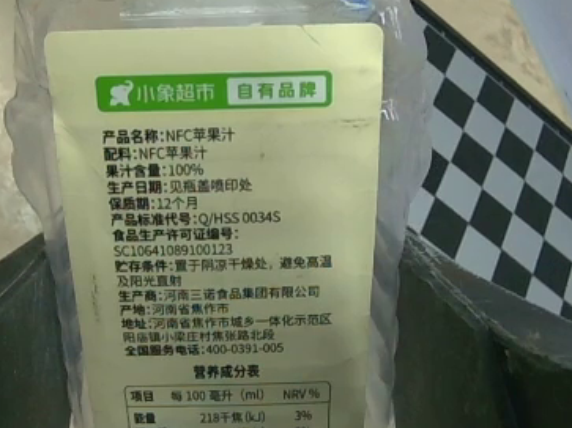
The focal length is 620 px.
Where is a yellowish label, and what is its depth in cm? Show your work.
Pixel: (218, 147)
Edges: (73, 273), (371, 273)
Apparent size = 371 - 73 = 298 px
Real size ≈ 4.9 cm
Distance from the camera = focal length · real size / apparent size = 620 · 4.9 / 298 = 10.2 cm
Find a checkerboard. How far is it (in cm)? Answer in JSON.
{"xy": [519, 200], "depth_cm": 51.6}
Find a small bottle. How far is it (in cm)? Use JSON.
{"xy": [218, 107], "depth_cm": 9.3}
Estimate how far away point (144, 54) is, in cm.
9.1
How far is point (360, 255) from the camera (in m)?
0.101
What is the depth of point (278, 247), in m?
0.100
